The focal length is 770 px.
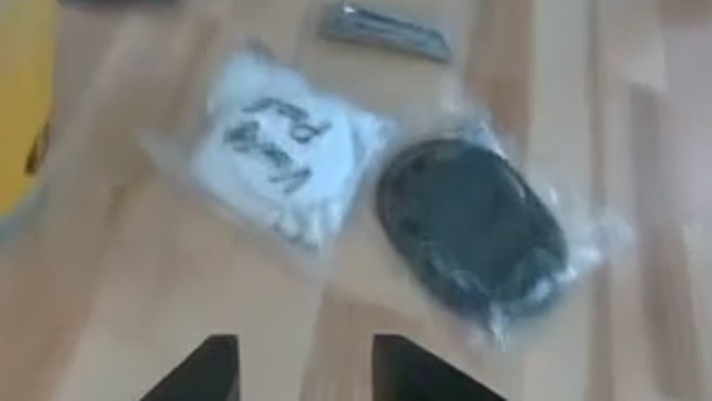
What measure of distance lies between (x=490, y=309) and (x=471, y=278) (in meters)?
0.016

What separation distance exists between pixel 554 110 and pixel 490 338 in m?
0.163

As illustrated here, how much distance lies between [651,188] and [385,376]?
37.1 cm

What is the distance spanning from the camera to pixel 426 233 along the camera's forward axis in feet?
1.159

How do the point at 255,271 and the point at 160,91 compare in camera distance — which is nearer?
the point at 255,271

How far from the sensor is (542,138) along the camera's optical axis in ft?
1.424

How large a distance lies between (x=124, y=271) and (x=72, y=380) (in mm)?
51

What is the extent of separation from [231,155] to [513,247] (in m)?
0.133

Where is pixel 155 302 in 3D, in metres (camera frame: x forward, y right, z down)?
(0.299, -0.081, 0.041)

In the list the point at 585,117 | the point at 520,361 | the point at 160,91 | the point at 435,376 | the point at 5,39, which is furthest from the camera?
the point at 585,117

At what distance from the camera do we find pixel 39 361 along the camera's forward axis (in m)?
0.269

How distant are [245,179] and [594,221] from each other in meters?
0.185

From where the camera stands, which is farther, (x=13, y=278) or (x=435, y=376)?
(x=13, y=278)

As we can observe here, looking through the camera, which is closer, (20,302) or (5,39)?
(5,39)

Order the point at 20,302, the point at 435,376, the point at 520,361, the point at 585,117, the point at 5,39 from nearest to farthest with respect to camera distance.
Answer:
the point at 435,376 < the point at 5,39 < the point at 20,302 < the point at 520,361 < the point at 585,117

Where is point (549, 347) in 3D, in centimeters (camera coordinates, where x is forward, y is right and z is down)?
(35.0, 8.3, 6.5)

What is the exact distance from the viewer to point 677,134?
0.473 metres

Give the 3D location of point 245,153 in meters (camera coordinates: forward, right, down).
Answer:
(0.329, -0.048, -0.020)

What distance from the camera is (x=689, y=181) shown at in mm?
449

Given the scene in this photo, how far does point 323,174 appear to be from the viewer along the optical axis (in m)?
0.340

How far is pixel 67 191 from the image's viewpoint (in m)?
0.317

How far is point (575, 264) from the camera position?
0.379 m

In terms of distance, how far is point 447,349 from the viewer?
0.331 m
